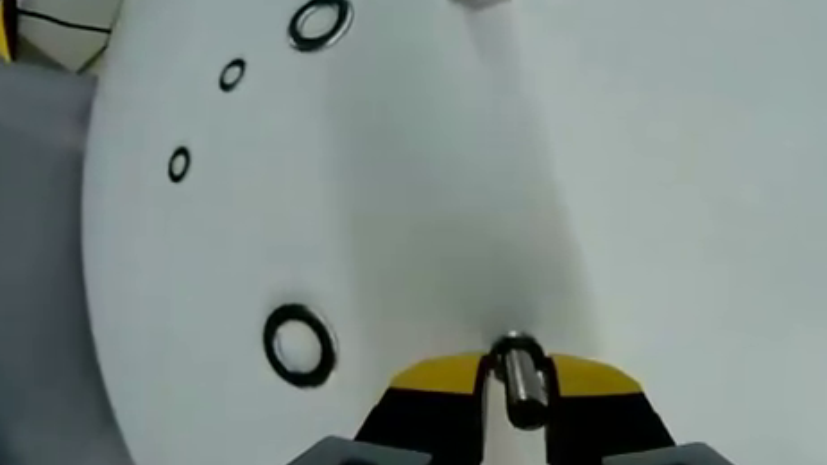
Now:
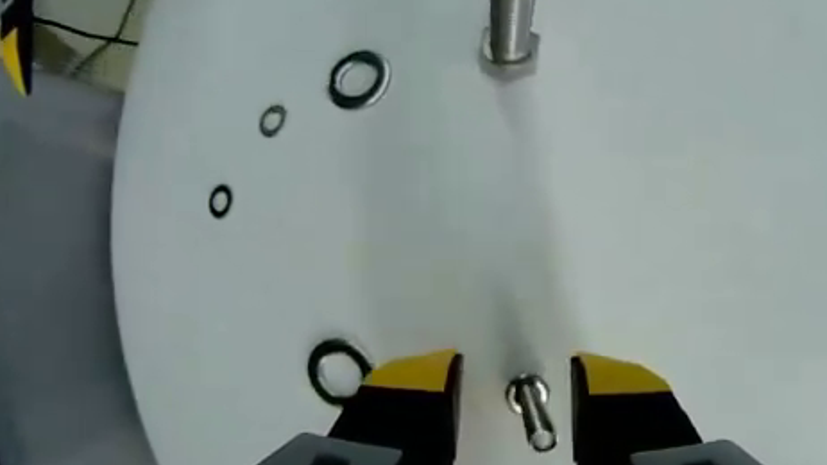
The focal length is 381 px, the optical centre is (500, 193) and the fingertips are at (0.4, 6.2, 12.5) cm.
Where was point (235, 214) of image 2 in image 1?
[193, 175]
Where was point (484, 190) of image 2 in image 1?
[455, 120]
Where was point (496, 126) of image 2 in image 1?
[467, 52]
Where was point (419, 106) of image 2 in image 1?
[384, 40]
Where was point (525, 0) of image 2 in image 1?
out of view
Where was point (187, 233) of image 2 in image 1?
[149, 205]
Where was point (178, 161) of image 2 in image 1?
[143, 132]
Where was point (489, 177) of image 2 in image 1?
[461, 106]
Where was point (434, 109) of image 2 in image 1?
[399, 41]
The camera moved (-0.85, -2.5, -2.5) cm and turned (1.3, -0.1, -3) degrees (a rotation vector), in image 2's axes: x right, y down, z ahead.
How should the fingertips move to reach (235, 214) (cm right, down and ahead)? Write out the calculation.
Same point in image 1: (193, 175)
Lens distortion: too large to triangulate
Estimated depth ≈ 16.9 cm
Right of the camera ≈ -14.3 cm
Down from the camera ≈ 1.1 cm
Offset = (right, down, depth) − fingertips = (-14.3, 1.1, 16.9) − (0.4, 6.2, 12.5) = (-14.7, -5.1, 4.4) cm
Between the fingers? no
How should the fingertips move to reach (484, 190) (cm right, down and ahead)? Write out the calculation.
Same point in image 1: (455, 120)
Lens distortion: small
Corrected for the turn = (455, 120) rotated by (-1.3, 0.1, 3) degrees = (459, 127)
Disparity in y = 127 − 190 = -63 px
Pixels from centre = 127 − 193 = -66 px
Depth = (focal length × move down − pixels from centre × move ahead) ÷ disparity = (381 × (-2.5) − (-66) × (-2.5)) ÷ (-63) = (-952.5 − 165) ÷ (-63) = -1117.5 ÷ (-63) = 17.7 cm
Right of the camera = (x − centre x) × depth ÷ focal length = (484 − 500) × 17.7 ÷ 381 = -0.7 cm
Down from the camera = (y − centre y) × depth ÷ focal length = (190 − 193) × 17.7 ÷ 381 = -0.1 cm
Offset = (right, down, depth) − fingertips = (-0.7, -0.1, 17.7) − (0.4, 6.2, 12.5) = (-1.1, -6.3, 5.2) cm
Between the fingers? no
